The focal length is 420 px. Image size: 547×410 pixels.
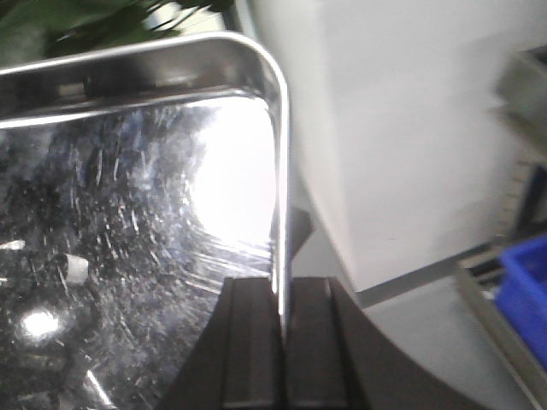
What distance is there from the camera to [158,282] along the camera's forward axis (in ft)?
0.513

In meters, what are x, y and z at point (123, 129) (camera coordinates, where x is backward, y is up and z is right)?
(-0.160, 0.023, -0.056)

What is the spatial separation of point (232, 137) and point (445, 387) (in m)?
0.122

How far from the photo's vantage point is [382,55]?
2.249ft

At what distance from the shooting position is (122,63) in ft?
0.560

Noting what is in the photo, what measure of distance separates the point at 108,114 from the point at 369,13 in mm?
575

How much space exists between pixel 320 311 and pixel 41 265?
127mm

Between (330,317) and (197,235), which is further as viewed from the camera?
(197,235)

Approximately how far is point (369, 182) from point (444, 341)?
1.402 feet

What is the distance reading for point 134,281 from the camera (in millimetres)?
157

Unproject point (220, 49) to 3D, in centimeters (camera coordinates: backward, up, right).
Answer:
(-16.6, 5.6, -2.0)

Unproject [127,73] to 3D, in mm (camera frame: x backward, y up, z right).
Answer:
(-173, 48, -59)

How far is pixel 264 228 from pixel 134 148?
0.057 meters

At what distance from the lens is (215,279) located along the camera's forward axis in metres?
0.158

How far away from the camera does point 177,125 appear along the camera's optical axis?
16.8 centimetres

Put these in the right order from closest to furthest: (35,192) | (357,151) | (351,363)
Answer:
(351,363) < (35,192) < (357,151)

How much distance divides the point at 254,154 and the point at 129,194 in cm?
5.1

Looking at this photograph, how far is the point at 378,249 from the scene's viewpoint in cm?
102.0

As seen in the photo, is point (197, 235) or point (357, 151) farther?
point (357, 151)

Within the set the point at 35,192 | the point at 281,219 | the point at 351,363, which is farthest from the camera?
the point at 35,192

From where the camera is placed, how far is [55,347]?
0.160m

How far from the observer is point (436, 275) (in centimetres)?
111.6

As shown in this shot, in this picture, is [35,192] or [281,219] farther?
[35,192]
